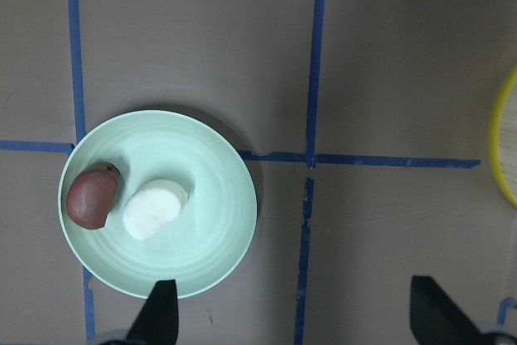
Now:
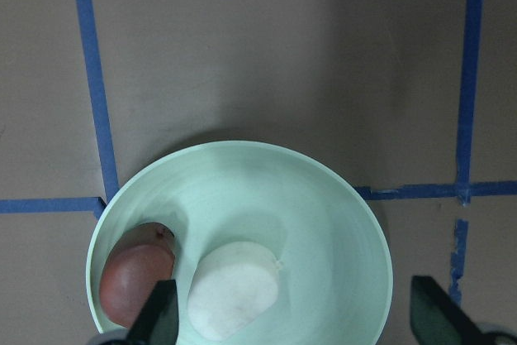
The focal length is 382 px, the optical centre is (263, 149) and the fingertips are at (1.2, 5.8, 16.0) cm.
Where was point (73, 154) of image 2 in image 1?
[57, 113]
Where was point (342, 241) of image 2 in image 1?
[230, 186]
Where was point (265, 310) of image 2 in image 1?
[172, 220]
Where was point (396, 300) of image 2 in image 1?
[267, 231]
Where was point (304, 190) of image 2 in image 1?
[207, 149]
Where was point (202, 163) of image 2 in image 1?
[141, 125]
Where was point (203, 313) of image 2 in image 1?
[132, 219]
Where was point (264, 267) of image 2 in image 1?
[173, 192]
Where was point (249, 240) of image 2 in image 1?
[169, 179]
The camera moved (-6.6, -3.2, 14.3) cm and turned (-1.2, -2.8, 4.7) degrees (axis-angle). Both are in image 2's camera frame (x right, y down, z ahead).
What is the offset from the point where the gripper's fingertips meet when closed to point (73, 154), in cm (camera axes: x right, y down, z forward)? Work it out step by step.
In image 1: (57, 113)
Lens distortion: small
Without the rotation = (57, 113) rotated by (1.2, 2.8, -4.7) degrees = (78, 122)
Shift in y = 122 - 154 = -32 px
Pixels from centre = 122 - 149 = -27 px
Depth = (focal length * move down - pixels from centre * move ahead) / shift = (382 * (-3.2) - (-27) * 14.3) / (-32) = (-1222.4 - (-386.1)) / (-32) = -836.3 / (-32) = 26.1 cm
Right of the camera = (x - centre x) * depth / focal length = (73 - 263) * 26.1 / 382 = -13.0 cm
Down from the camera = (y - centre y) * depth / focal length = (154 - 149) * 26.1 / 382 = 0.3 cm
From the fingertips = (right, down, depth) - fingertips = (-13.0, 0.3, 26.1) - (1.2, 5.8, 16.0) = (-14.2, -5.5, 10.1) cm
If I closed now, would that point be between the fingertips? no
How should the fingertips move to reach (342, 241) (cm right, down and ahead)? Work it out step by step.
In image 1: (230, 186)
Lens distortion: small
Without the rotation = (230, 186) rotated by (1.2, 2.8, -4.7) degrees = (252, 180)
Shift in x = 252 - 342 = -90 px
Pixels from centre = 252 - 263 = -11 px
Depth = (focal length * move right - pixels from centre * move ahead) / shift = (382 * (-6.6) - (-11) * 14.3) / (-90) = (-2521.2 - (-157.3)) / (-90) = -2363.9 / (-90) = 26.3 cm
Right of the camera = (x - centre x) * depth / focal length = (342 - 263) * 26.3 / 382 = 5.4 cm
Down from the camera = (y - centre y) * depth / focal length = (241 - 149) * 26.3 / 382 = 6.3 cm
From the fingertips = (right, down, depth) - fingertips = (5.4, 6.3, 26.3) - (1.2, 5.8, 16.0) = (4.2, 0.5, 10.3) cm
If I closed now, would that point be between the fingertips? no
